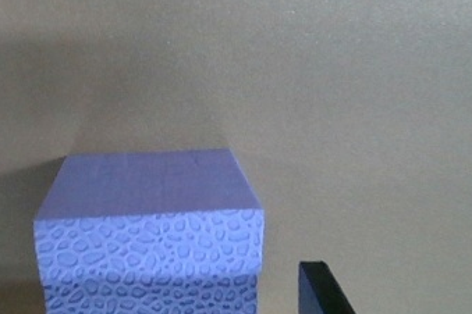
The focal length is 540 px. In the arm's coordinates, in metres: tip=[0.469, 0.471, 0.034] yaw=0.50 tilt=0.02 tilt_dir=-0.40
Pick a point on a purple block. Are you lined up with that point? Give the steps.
Purple block: at (149, 238)
Going straight down, the gripper lands at: (140, 273)
Gap right in the picture ≈ 0.003 m
Gap up in the picture ≈ 0.022 m
Picture right, in the arm's axes = (cos(yaw), sin(yaw)) = (cos(0.50), sin(0.50)) = (0.878, 0.479)
Picture up, in the arm's axes = (-sin(yaw), cos(yaw)) = (-0.479, 0.878)
Move = gap right × picture right + gap up × picture up = 0.003 × (0.878, 0.479) + 0.022 × (-0.479, 0.878) = (-0.008, 0.021) m
Goal = tip + move = (0.469, 0.471) + (-0.008, 0.021) = (0.461, 0.492) m
Distance to move = √((-0.008)² + 0.021²) = 0.022 m
Lined up (within 0.02 m)? 0.022 ≥ 0.02, so no
